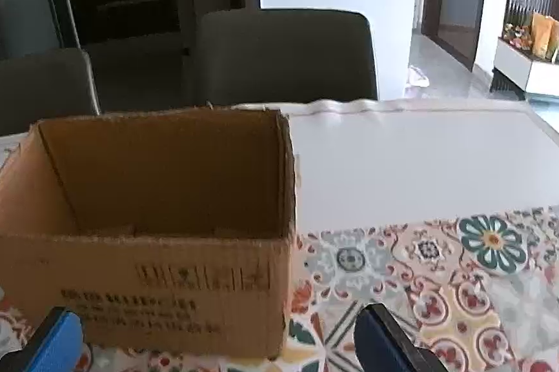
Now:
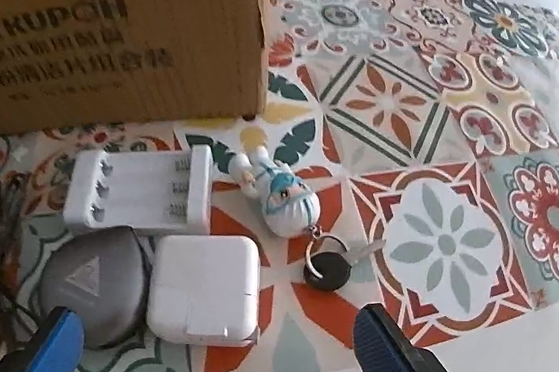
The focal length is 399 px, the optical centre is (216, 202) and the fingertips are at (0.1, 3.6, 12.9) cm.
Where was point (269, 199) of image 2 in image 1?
out of view
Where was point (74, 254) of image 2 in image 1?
out of view
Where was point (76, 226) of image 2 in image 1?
out of view
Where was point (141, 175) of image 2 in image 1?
out of view
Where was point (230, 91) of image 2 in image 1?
[260, 347]
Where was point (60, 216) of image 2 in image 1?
out of view
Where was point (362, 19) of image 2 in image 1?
[368, 262]
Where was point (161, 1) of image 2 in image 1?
[219, 306]
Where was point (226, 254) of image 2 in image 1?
out of view
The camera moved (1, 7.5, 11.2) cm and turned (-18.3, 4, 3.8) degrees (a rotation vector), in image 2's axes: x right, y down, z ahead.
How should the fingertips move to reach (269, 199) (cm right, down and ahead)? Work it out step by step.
Match in image 1: out of view, so can't triangulate
Depth by eye ≈ 18.2 cm
Right of the camera = (x − centre x) × depth ÷ focal length = (269 − 216) × 18.2 ÷ 399 = 2.4 cm
Down from the camera = (y − centre y) × depth ÷ focal length = (199 − 202) × 18.2 ÷ 399 = -0.1 cm
From the fingertips = (right, down, depth) − fingertips = (2.4, -0.1, 18.2) − (0.1, 3.6, 12.9) = (2.3, -3.7, 5.3) cm
Would the fingertips close on that exact spot? no
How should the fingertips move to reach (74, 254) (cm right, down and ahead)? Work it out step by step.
Match in image 1: out of view, so can't triangulate
Depth by eye ≈ 17.1 cm
Right of the camera ≈ -6.4 cm
Down from the camera ≈ 2.4 cm
From the fingertips = (right, down, depth) − fingertips = (-6.4, 2.4, 17.1) − (0.1, 3.6, 12.9) = (-6.5, -1.2, 4.2) cm
Would the fingertips close on that exact spot? no
